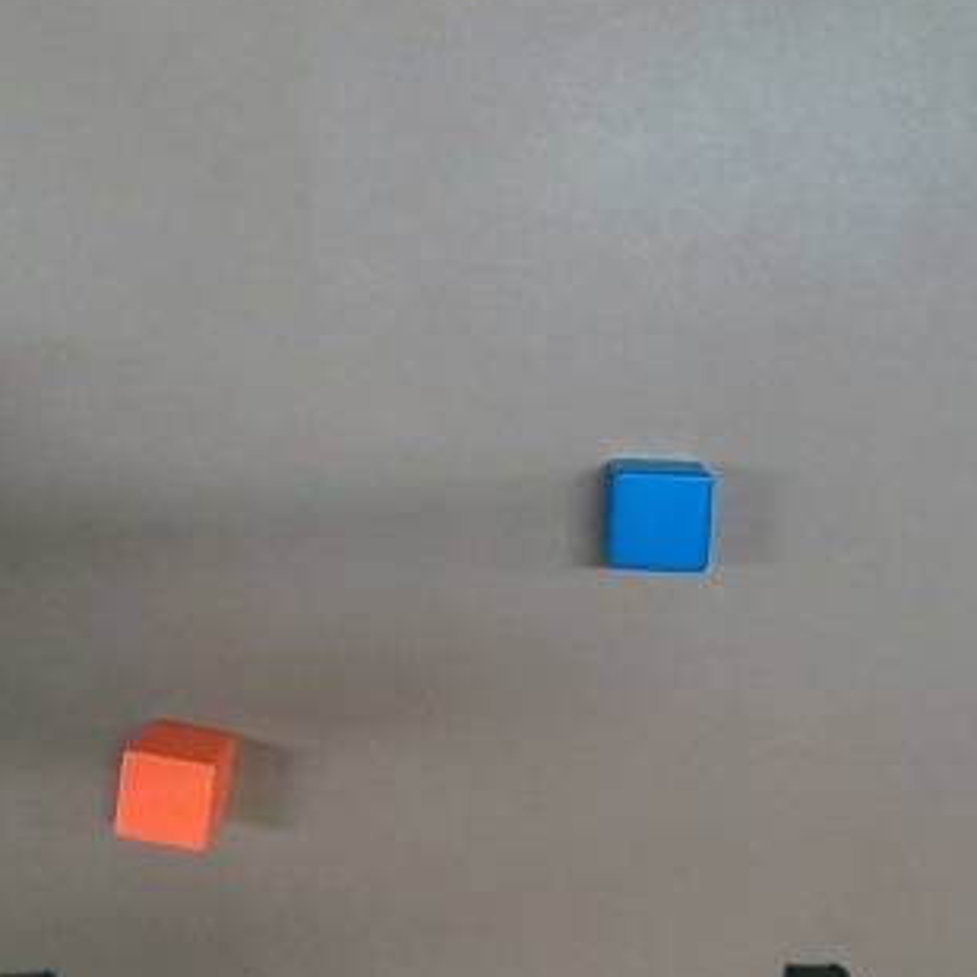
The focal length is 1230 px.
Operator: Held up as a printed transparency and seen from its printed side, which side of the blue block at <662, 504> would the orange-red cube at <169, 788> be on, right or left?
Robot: Left
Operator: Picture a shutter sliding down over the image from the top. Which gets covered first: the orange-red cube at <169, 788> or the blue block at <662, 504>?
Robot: The blue block
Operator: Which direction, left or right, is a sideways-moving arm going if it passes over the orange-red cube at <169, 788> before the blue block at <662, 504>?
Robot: Right
